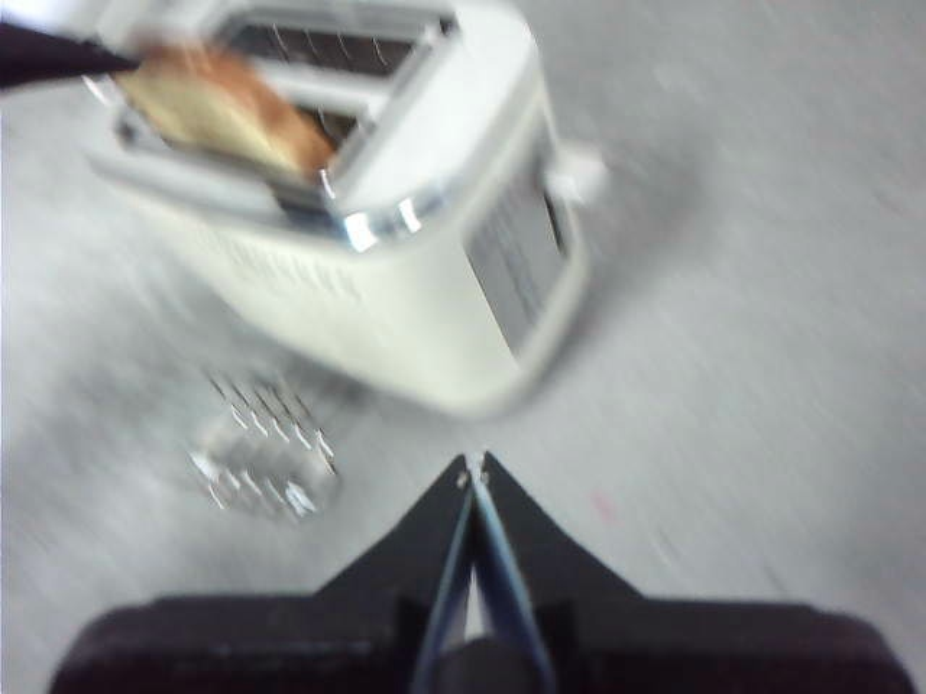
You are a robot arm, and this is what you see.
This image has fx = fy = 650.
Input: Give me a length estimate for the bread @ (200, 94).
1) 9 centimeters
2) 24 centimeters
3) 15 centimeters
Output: 1
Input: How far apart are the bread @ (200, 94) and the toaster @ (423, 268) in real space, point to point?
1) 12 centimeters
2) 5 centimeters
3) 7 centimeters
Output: 1
